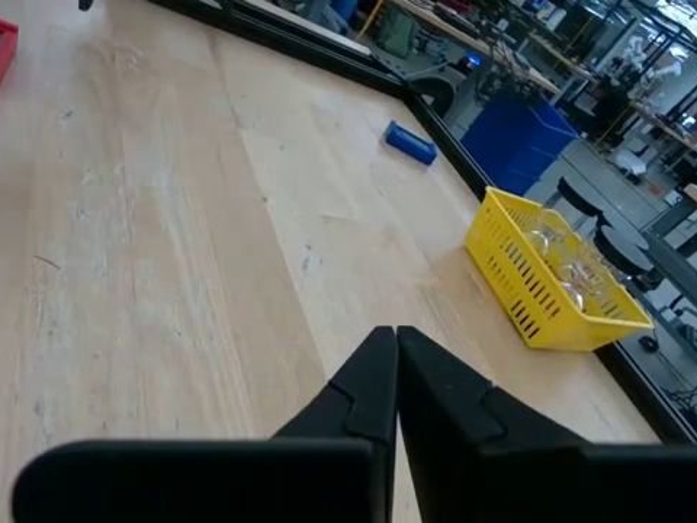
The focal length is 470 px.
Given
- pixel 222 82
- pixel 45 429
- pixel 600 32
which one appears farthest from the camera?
pixel 600 32

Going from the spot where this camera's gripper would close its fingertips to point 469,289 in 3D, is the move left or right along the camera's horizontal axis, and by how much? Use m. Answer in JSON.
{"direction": "right", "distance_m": 0.092}

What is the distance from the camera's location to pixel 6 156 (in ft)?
0.823

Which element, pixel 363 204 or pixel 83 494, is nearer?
pixel 83 494

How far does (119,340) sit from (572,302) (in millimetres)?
304

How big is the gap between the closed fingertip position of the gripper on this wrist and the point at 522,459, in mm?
65

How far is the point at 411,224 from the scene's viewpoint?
1.408ft

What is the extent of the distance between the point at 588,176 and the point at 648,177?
18.91 inches

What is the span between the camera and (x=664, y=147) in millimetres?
3943

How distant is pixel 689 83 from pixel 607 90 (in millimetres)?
606

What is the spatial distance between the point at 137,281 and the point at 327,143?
0.888 feet

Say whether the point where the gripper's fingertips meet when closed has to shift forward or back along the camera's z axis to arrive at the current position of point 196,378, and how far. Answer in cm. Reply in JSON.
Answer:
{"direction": "forward", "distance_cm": 10.8}

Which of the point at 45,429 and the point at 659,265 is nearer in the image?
the point at 45,429

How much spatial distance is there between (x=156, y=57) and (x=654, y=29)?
4.844 metres

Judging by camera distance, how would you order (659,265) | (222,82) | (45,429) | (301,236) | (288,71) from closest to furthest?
1. (45,429)
2. (301,236)
3. (222,82)
4. (288,71)
5. (659,265)

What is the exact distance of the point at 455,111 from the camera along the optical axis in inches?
108.14

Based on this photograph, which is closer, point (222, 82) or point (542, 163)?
point (222, 82)

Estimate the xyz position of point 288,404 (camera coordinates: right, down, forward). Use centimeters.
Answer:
(-3.0, 7.1, 23.2)

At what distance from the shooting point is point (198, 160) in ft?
1.094

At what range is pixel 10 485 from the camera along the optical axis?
15.6cm

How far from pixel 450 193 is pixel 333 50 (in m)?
0.272

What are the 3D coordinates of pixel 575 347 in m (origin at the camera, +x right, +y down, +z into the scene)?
(0.196, 0.075, 0.404)

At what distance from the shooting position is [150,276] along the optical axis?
24.4cm

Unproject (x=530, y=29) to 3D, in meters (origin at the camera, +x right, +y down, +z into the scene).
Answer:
(1.489, -1.893, 3.810)

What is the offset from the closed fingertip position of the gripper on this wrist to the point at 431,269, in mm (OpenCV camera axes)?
(58, -12, 282)

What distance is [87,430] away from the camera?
0.587 ft

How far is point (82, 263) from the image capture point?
0.750 feet
